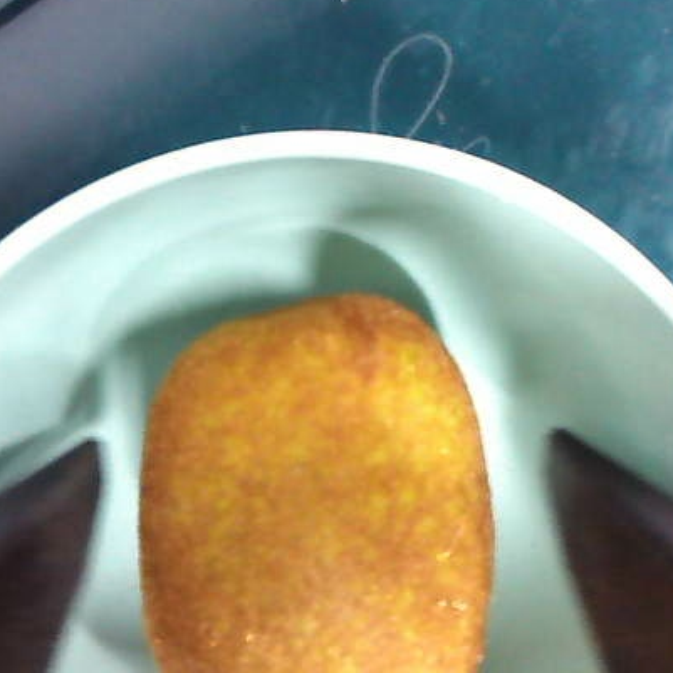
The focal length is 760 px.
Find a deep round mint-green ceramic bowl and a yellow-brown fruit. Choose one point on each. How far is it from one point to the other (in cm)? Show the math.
Deep round mint-green ceramic bowl: pixel (626, 354), depth: about 10.9 cm
Yellow-brown fruit: pixel (316, 487), depth: about 10.6 cm
Gap across the image: about 4.8 cm
Depth gap = 10.9 - 10.6 = 0.3 cm
Total distance = sqrt(gap across the image^2 + depth gap^2) = sqrt(4.8^2 + 0.3^2) = 4.8 cm
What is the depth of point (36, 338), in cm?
11.7
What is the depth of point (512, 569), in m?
0.14
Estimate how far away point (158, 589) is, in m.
0.11
